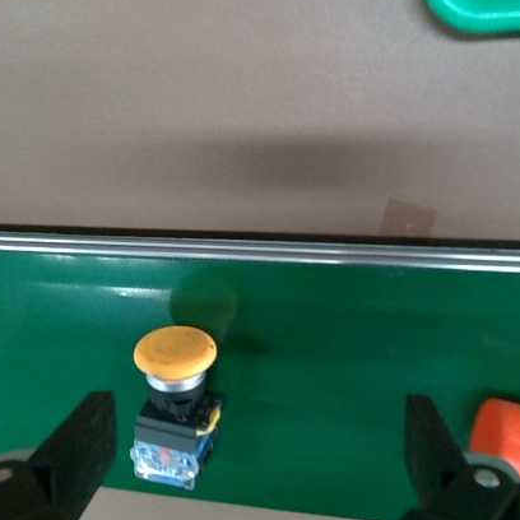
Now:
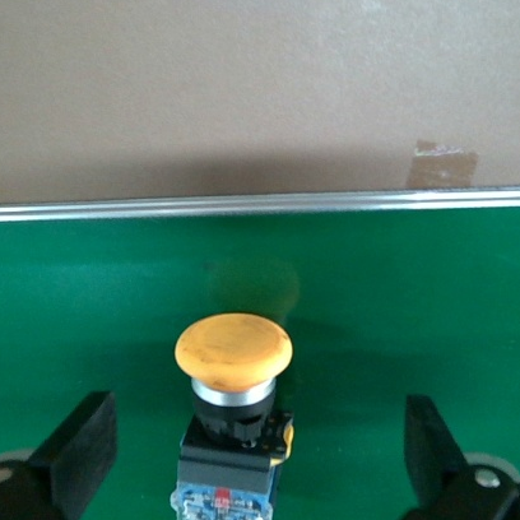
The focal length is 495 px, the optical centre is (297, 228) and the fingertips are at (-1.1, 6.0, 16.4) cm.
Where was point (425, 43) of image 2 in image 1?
[395, 125]
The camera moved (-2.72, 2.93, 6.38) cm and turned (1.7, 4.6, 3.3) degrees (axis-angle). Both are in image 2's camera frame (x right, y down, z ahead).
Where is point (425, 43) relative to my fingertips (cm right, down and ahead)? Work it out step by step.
Match in image 1: (395, 125)
Lens distortion: small
With the camera's turn undone = (395, 125) rotated by (-1.7, -4.6, -3.3) degrees = (348, 137)
Parallax in y = 137 - 43 = 94 px
Pixels from centre = 137 - 228 = -91 px
Depth = (focal length × move down - pixels from centre × move ahead) / parallax = (495 × 2.93 - (-91) × 6.38) / 94 = (1450.35 - (-580.58)) / 94 = 2030.93 / 94 = 21.6 cm
Right of the camera = (x - centre x) × depth / focal length = (425 - 297) × 21.6 / 495 = 5.6 cm
Down from the camera = (y - centre y) × depth / focal length = (43 - 228) × 21.6 / 495 = -8.1 cm
From the fingertips = (right, down, depth) - fingertips = (5.6, -8.1, 21.6) - (-1.1, 6.0, 16.4) = (6.7, -14.1, 5.2) cm
Would closing now pinch that exact spot? no
